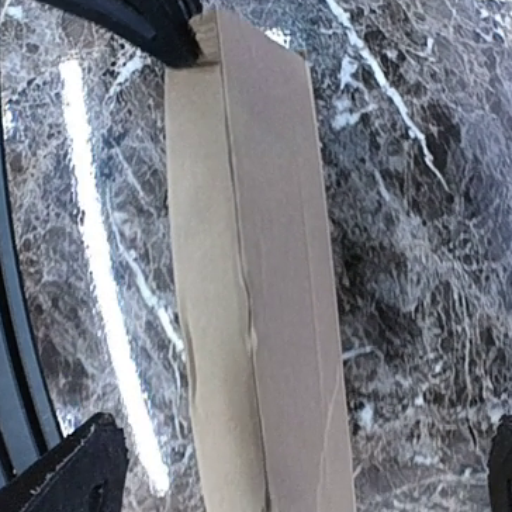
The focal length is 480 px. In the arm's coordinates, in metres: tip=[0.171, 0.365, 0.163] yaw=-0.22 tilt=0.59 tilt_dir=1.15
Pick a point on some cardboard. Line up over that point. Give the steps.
Cardboard: at (251, 232)
Going straight down, the gripper lands at: (289, 392)
Gap right in the picture ≈ -0.012 m
Gap up in the picture ≈ 0.049 m
Picture right, in the arm's axes = (cos(yaw), sin(yaw)) = (cos(-0.22), sin(-0.22)) = (0.976, -0.218)
Picture up, in the arm's axes = (-sin(yaw), cos(yaw)) = (0.218, 0.976)
Move = gap right * picture right + gap up * picture up = -0.012 * (0.976, -0.218) + 0.049 * (0.218, 0.976) = (-0.001, 0.050) m
New position = tip + move = (0.171, 0.365) + (-0.001, 0.050) = (0.170, 0.415) m
Length of the move = sqrt((-0.001)^2 + 0.050^2) = 0.050 m
Lined up to begin with (within 0.02 m)? 0.050 >= 0.02, so no
